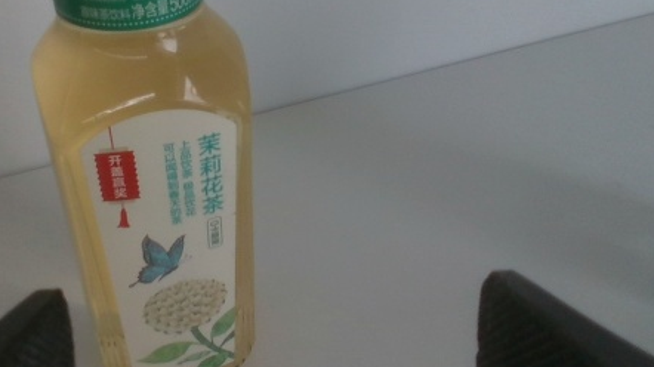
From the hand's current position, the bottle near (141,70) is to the left.
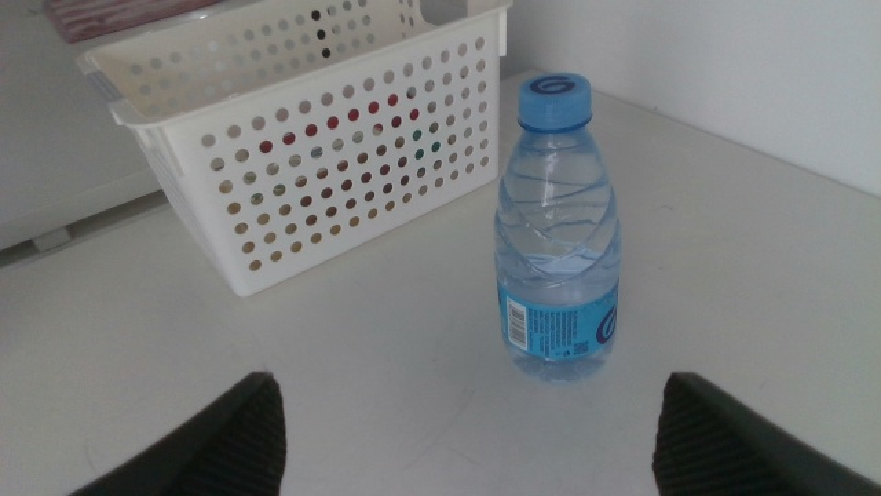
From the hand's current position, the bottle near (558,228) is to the right.
